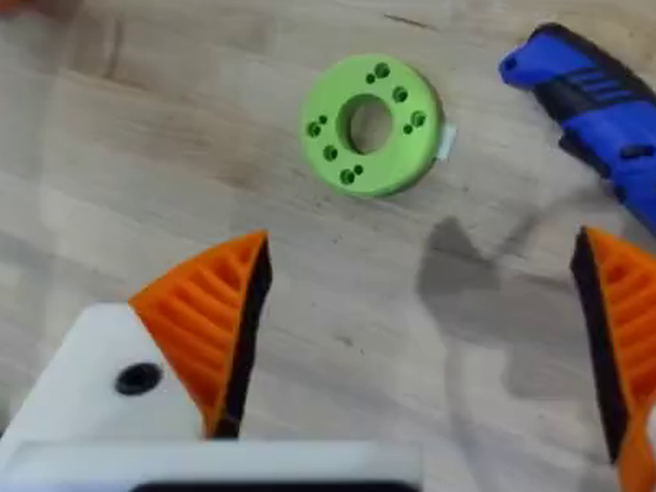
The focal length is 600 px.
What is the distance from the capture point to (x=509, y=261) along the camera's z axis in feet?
1.18

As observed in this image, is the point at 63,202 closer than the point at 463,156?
No

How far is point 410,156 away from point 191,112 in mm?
173

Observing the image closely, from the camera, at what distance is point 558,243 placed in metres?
0.35

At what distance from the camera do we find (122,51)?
0.46m

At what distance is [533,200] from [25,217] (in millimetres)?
387

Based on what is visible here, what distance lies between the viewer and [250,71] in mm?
423

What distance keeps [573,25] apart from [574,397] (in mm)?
225

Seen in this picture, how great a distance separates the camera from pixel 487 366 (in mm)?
369

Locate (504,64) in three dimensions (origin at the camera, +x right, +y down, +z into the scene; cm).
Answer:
(9.9, -10.3, 32.5)

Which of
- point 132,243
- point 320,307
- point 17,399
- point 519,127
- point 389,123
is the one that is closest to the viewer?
point 519,127

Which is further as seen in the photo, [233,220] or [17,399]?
[17,399]

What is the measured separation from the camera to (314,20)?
1.322 ft

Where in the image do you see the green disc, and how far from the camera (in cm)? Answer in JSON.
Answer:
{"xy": [369, 127], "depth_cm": 38.9}

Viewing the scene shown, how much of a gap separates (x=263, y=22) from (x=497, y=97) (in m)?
0.17

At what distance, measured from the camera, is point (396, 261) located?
38.8 cm

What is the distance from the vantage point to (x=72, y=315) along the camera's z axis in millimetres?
489

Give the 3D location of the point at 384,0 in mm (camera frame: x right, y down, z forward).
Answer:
(37, -160, 384)
